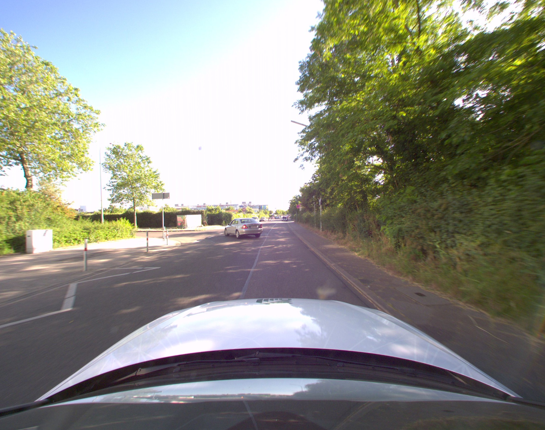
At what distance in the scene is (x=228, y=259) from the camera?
7544mm

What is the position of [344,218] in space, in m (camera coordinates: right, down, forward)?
(3.89, 0.18, 11.68)

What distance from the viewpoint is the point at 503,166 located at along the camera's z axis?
413 cm

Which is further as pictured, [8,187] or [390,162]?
[8,187]

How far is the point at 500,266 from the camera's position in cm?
332

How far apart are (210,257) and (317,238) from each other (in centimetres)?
709

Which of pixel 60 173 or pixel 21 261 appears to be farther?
pixel 60 173

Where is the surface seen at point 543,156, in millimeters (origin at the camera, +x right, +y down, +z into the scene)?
(4046, -865, 3258)

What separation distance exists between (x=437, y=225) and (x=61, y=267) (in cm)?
1055

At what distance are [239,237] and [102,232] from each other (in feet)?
30.3

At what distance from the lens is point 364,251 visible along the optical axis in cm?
773

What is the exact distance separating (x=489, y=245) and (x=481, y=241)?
169 mm

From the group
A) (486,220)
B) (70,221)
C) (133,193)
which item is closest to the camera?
(486,220)

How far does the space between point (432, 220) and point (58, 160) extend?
72.6 ft

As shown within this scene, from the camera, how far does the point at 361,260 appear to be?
22.0 ft

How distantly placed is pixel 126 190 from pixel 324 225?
28.3 metres

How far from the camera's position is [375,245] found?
289 inches

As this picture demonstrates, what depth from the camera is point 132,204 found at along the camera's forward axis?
30.2 meters

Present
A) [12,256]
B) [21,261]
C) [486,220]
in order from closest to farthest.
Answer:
1. [486,220]
2. [21,261]
3. [12,256]

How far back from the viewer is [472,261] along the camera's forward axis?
156 inches

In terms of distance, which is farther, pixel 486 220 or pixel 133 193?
pixel 133 193

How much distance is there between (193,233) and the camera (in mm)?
20145

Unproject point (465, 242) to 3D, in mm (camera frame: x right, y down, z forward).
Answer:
(3609, 514, 4056)
